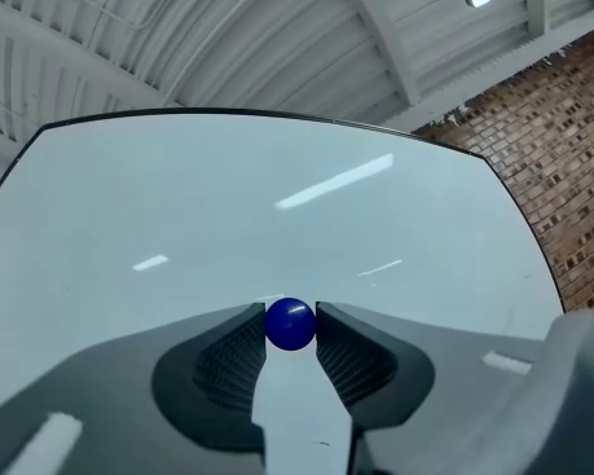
the magnet near 289,324 distance from viewpoint - 0.109 meters
d_depth(the spot at pixel 154,49, the spot at pixel 375,144) - 0.411 meters
camera-to-spot at pixel 194,220 distance - 0.185 meters
dist the spot at pixel 375,144 to the magnet near 289,324 - 0.335 meters
camera range to the spot at pixel 113,212 - 0.163 meters
the spot at pixel 387,108 z distance from camera - 1.420 meters
range to the spot at pixel 269,80 - 1.139 meters
